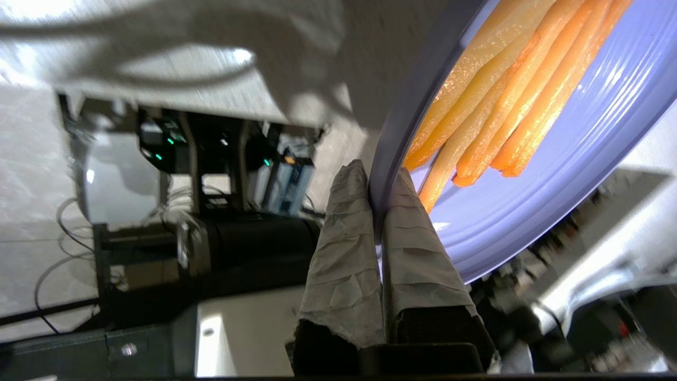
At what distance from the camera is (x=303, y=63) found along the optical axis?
0.178 meters

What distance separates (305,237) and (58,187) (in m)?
0.924

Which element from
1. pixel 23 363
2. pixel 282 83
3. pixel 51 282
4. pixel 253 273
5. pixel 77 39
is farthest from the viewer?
pixel 51 282

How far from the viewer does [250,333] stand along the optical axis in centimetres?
33.1

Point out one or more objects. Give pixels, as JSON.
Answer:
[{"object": "plate", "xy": [529, 185]}, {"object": "fries", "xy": [503, 90]}]

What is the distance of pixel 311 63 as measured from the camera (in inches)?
7.06

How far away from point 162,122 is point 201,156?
0.120 meters

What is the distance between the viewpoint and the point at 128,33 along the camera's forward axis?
14.1cm

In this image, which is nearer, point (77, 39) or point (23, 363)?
point (77, 39)

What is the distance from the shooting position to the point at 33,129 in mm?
892

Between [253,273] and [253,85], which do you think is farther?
[253,273]

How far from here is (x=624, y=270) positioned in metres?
0.756

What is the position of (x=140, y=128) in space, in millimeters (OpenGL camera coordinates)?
(-448, 151, -786)

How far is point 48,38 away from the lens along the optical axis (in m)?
0.132

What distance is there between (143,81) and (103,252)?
119.0 centimetres

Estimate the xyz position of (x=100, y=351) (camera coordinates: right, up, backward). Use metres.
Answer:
(-0.205, -0.136, -0.298)

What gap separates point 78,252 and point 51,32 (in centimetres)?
130.2

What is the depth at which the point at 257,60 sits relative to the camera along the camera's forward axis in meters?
0.168
